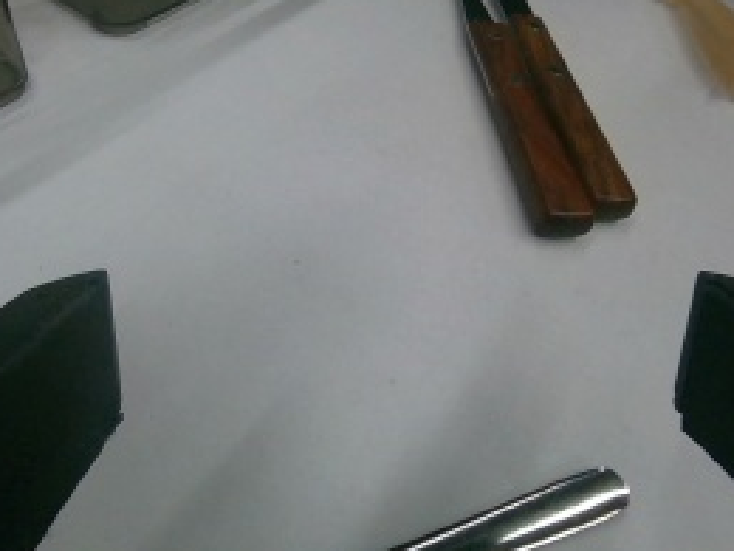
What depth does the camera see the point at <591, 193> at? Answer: 17.7 cm
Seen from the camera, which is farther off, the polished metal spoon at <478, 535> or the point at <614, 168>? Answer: the point at <614, 168>
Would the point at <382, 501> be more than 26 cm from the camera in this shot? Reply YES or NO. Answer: NO
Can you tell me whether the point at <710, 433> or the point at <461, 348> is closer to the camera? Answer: the point at <710, 433>
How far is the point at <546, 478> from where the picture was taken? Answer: 13.4 cm
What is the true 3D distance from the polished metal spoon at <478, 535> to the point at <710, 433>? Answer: 5.7 cm
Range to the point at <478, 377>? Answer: 14.6 cm
